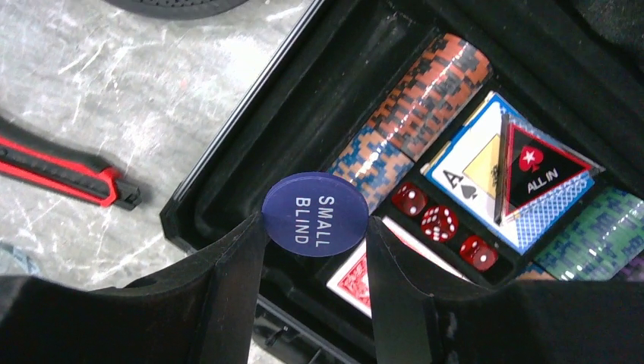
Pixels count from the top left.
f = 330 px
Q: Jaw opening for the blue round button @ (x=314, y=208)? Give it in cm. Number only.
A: 4.6
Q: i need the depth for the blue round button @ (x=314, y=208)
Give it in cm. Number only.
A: 14.2
